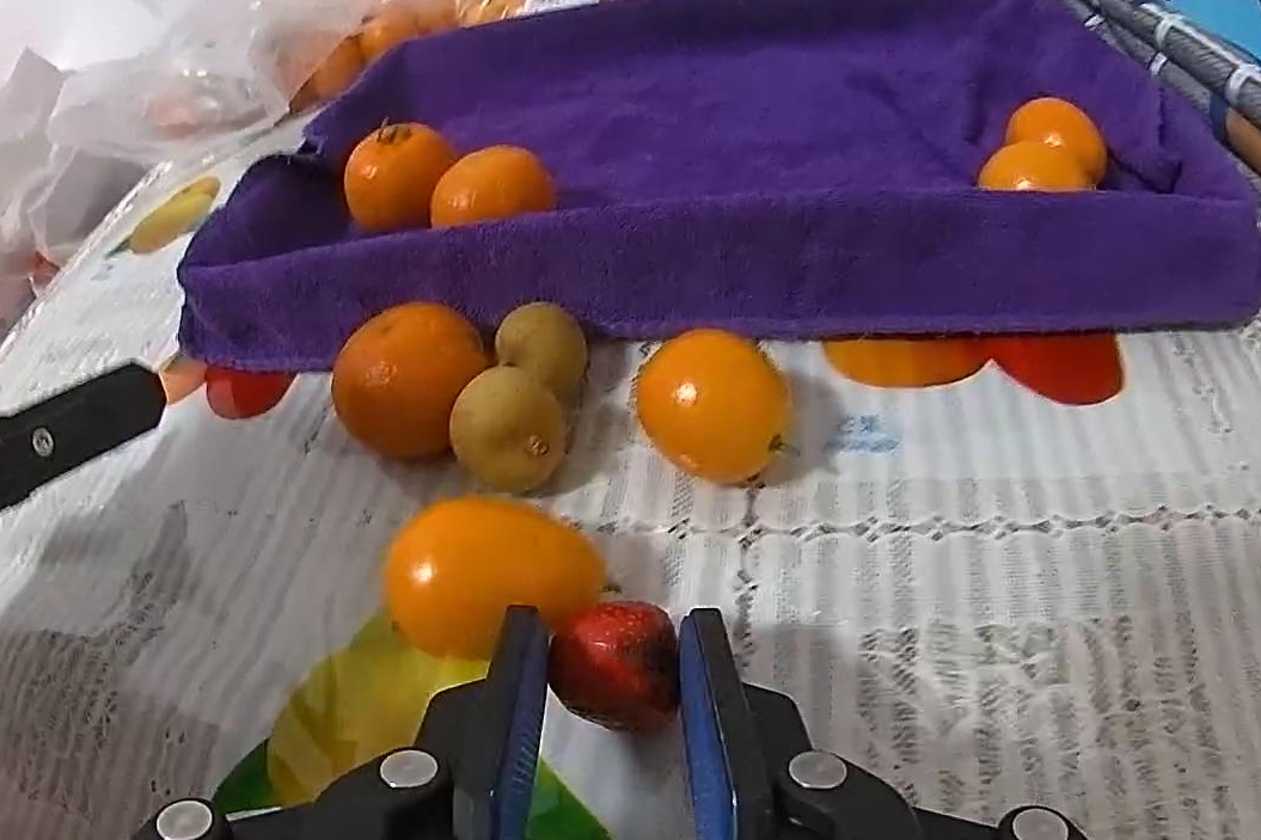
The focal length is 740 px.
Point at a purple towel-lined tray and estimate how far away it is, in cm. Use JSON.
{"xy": [761, 160], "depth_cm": 24.1}
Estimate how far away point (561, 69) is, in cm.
32.4
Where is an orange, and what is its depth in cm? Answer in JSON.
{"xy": [403, 371], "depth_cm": 16.9}
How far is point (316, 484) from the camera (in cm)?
18.9
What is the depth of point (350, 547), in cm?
17.1
